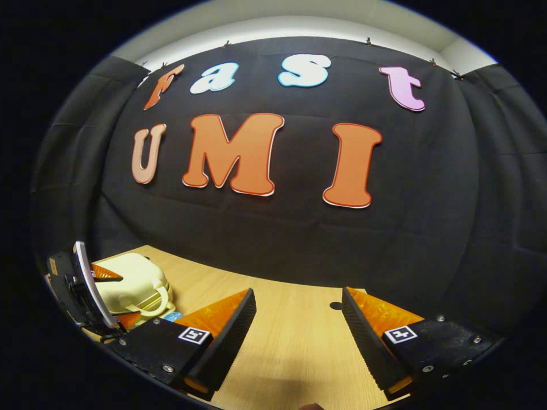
<question>Estimate the camera's range to the tabletop @ (x=294, y=342).</question>
<answer>~34.6 cm</answer>
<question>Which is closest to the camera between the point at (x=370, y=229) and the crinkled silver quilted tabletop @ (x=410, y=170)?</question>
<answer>can't see any crinkled silver quilted tabletop</answer>
<question>From the camera's point of view, is the point at (x=325, y=90) more than 30 cm away? Answer yes or no.</question>
<answer>yes</answer>
